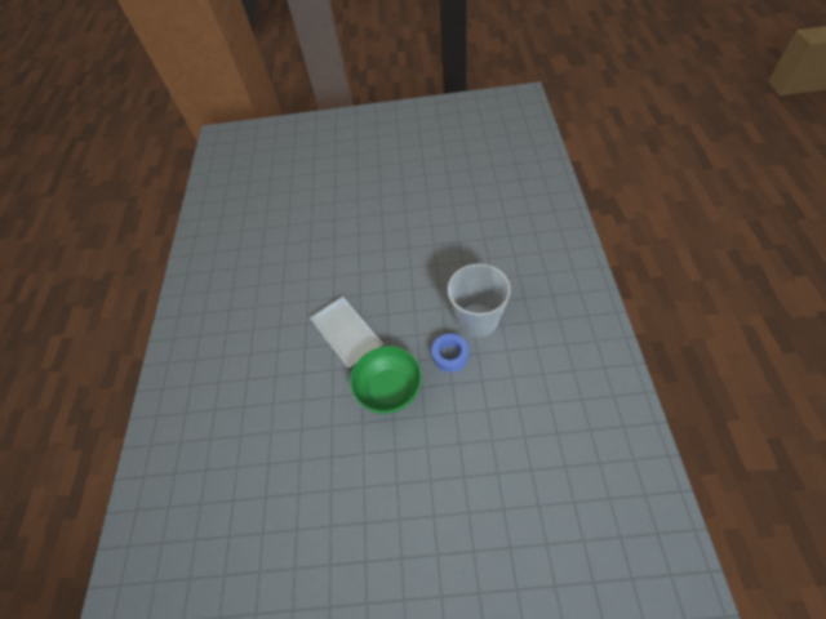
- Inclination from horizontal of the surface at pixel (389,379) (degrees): 0
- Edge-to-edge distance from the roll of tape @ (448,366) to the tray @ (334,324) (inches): 2.8
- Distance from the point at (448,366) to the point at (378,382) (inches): 3.9
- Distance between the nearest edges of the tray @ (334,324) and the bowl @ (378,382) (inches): 0.6
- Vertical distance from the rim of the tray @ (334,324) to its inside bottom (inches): 0.3
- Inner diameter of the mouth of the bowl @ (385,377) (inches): 3.6
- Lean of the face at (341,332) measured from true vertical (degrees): 90
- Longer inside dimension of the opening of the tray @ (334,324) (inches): 4.1
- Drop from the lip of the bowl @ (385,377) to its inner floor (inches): 1.1
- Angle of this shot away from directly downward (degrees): 33
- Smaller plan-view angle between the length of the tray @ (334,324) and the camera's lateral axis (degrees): 53
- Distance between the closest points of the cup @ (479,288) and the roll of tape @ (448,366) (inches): 0.5
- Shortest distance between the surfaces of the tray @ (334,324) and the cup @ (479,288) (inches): 4.4
